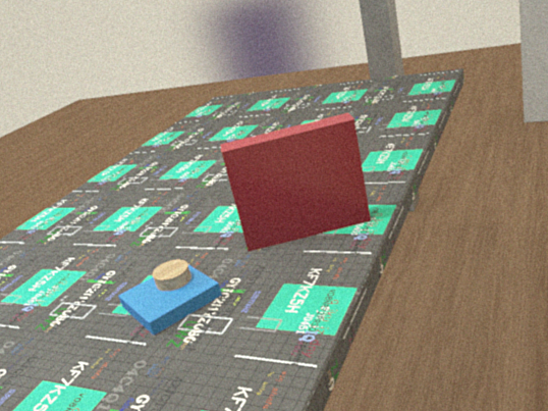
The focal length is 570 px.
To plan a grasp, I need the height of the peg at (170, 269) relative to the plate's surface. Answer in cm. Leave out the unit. 1.4
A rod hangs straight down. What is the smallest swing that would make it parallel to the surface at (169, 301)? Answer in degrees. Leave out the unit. 90
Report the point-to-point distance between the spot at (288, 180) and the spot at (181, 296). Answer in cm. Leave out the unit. 16.7
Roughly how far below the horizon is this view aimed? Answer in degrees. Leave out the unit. 24
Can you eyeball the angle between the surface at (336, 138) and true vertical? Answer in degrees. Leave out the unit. 0
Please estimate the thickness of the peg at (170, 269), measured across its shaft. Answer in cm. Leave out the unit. 3.7
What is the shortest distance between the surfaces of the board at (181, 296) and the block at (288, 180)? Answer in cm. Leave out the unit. 6.7
